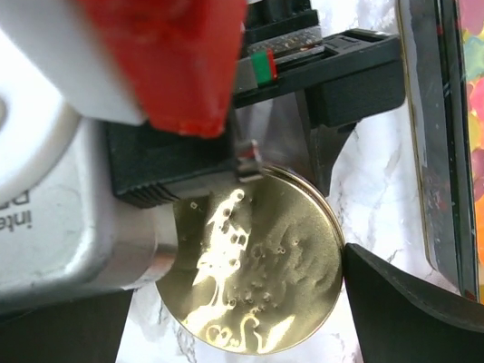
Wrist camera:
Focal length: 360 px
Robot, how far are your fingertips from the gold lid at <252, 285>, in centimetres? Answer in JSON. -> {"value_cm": 1.4}
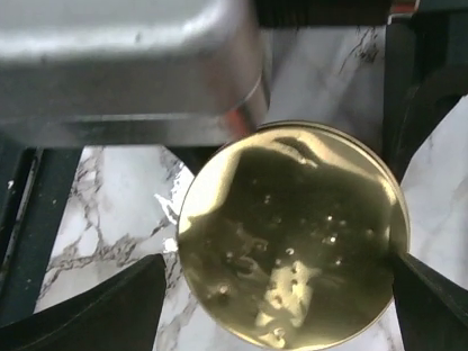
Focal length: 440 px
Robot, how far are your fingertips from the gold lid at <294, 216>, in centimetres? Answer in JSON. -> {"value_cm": 1.8}
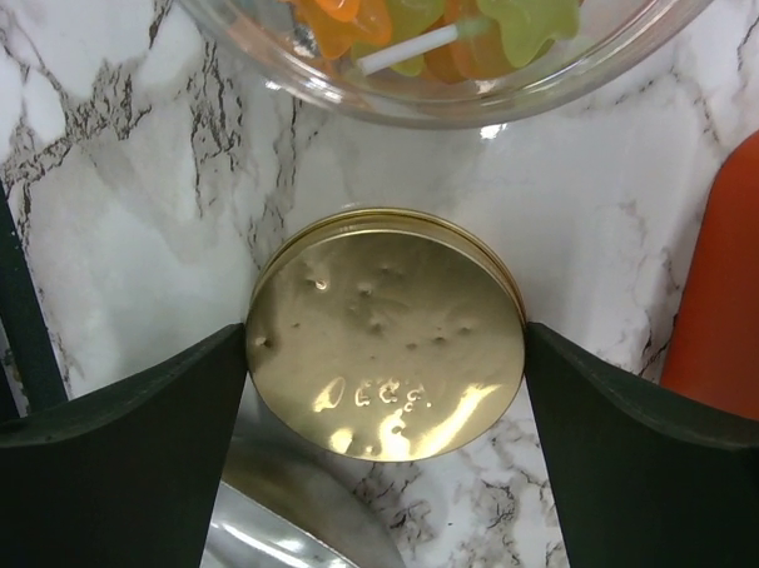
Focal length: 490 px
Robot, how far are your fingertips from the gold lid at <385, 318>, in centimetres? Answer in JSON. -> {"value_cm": 1.6}
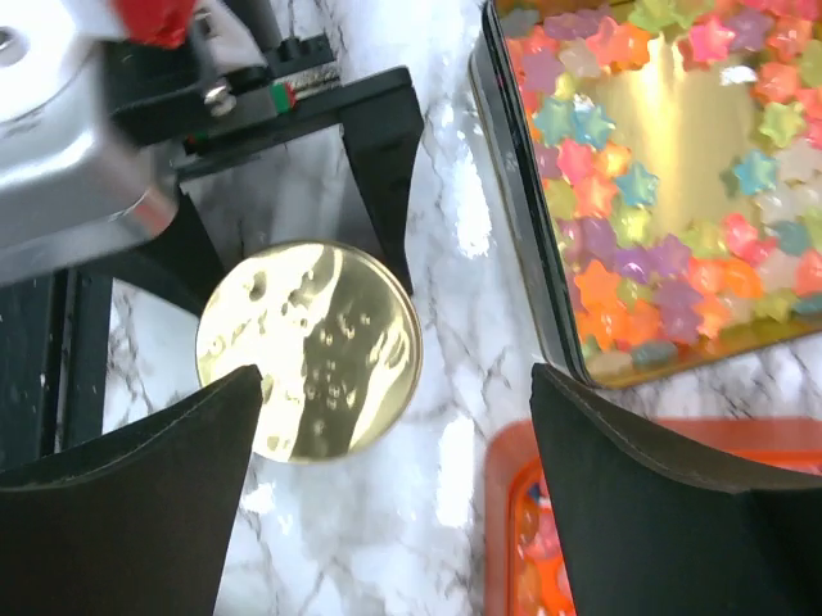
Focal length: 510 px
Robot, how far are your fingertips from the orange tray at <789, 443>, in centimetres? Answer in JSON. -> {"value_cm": 19.6}
